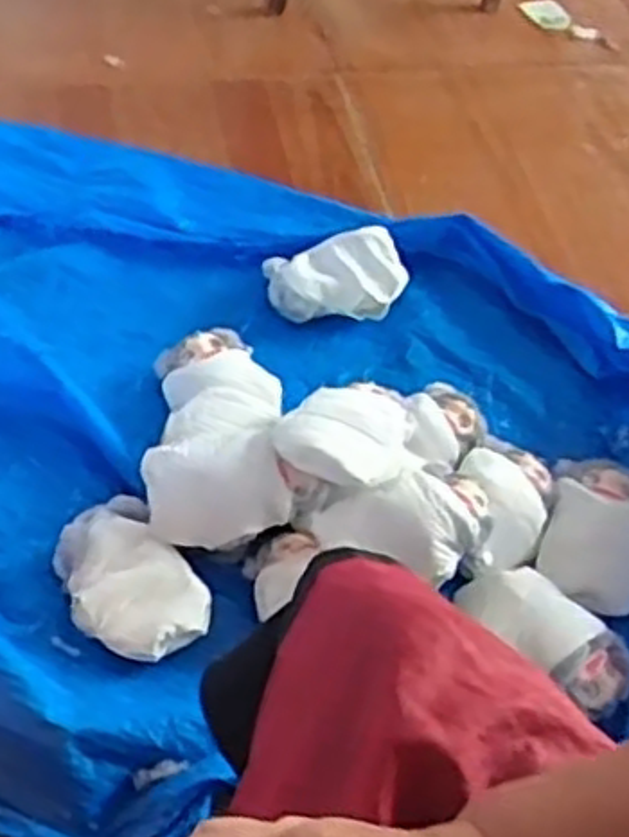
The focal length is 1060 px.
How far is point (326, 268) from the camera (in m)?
1.355
